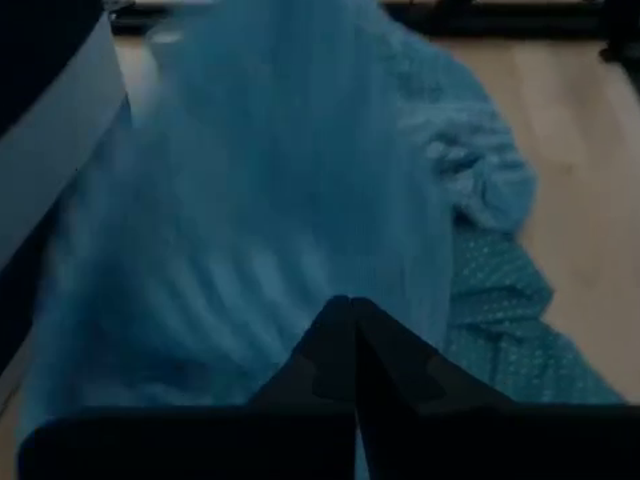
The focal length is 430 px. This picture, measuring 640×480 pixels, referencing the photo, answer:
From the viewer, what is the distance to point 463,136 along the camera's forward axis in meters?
0.320

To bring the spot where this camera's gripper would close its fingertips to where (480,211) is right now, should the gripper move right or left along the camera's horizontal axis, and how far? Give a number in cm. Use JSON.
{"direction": "right", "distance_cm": 10.2}

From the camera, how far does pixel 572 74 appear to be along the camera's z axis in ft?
1.656

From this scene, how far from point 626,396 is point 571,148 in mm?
247

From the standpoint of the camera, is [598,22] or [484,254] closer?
[484,254]

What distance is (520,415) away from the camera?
36 millimetres

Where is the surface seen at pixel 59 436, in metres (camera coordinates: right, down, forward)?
(-0.022, 0.017, 0.036)

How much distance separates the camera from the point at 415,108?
319mm

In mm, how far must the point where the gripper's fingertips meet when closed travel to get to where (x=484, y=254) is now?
210

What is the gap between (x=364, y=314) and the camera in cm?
9.5

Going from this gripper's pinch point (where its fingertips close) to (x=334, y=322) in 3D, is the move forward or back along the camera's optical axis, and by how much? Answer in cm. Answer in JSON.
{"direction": "back", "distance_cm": 2.0}

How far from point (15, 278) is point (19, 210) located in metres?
0.043

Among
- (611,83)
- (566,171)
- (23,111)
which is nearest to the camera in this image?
(23,111)

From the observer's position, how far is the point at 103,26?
12.46 inches

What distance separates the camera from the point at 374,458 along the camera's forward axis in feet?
0.268

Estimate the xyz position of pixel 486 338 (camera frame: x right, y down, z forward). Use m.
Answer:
(0.109, 0.065, 0.284)

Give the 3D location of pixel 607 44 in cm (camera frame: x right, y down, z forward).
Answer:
(36.1, -24.6, 54.5)

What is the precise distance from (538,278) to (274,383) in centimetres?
29.0

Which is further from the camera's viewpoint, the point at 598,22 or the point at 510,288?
the point at 598,22

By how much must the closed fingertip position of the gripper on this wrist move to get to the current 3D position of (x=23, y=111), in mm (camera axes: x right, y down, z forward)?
(-178, -94, 134)

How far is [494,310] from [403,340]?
232 mm

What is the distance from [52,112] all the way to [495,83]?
1.475 feet

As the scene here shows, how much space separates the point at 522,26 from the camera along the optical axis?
55.7cm

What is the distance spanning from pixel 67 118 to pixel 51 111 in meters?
0.018

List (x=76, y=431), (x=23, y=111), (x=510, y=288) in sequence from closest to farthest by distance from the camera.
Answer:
(x=76, y=431)
(x=23, y=111)
(x=510, y=288)

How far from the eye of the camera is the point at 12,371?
28.0 cm

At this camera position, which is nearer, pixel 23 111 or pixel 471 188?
pixel 23 111
